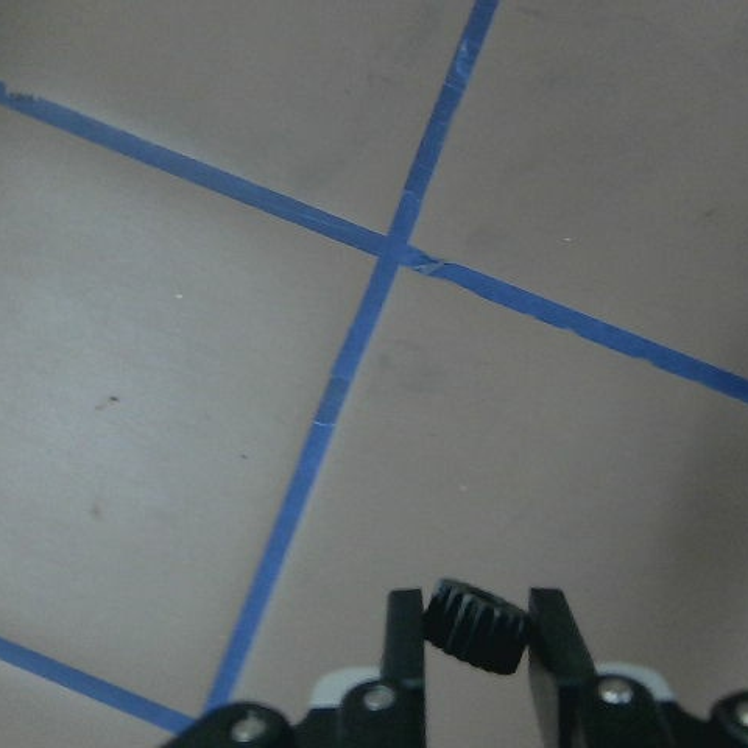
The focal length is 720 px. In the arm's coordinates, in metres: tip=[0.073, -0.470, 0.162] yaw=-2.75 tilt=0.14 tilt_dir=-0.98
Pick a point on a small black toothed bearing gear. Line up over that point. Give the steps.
Small black toothed bearing gear: at (477, 624)
Going straight down, the gripper lands at: (475, 634)
Gap right in the image ≈ 0.000 m
Gap up in the image ≈ 0.006 m
Image right, in the arm's axes = (cos(yaw), sin(yaw)) = (cos(-2.75), sin(-2.75)) = (-0.924, -0.382)
Image up, in the arm's axes = (-sin(yaw), cos(yaw)) = (0.382, -0.924)
Move = gap right × image right + gap up × image up = 0.000 × (-0.924, -0.382) + 0.006 × (0.382, -0.924) = (0.002, -0.006) m
Goal = tip + move = (0.073, -0.470) + (0.002, -0.006) = (0.075, -0.476) m
Length of the move = √(0.002² + (-0.006)²) = 0.006 m
Already lined up (within 0.02 m)? 0.006 < 0.02, so yes
